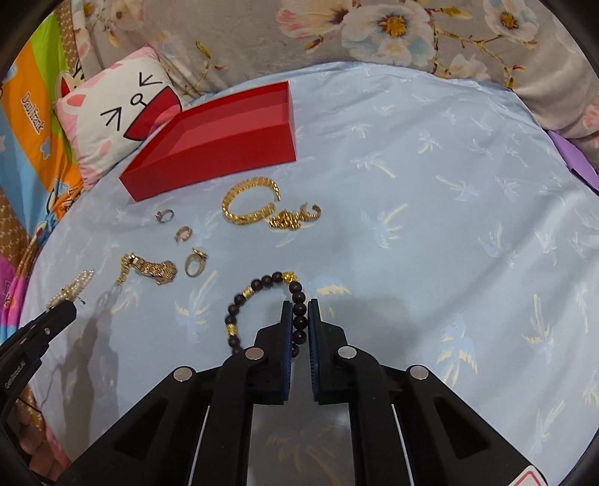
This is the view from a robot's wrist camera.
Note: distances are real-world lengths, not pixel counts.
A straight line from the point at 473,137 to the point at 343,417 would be 37.4 centimetres long.
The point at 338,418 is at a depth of 10.1 centimetres.
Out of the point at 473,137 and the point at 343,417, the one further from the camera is the point at 473,137.
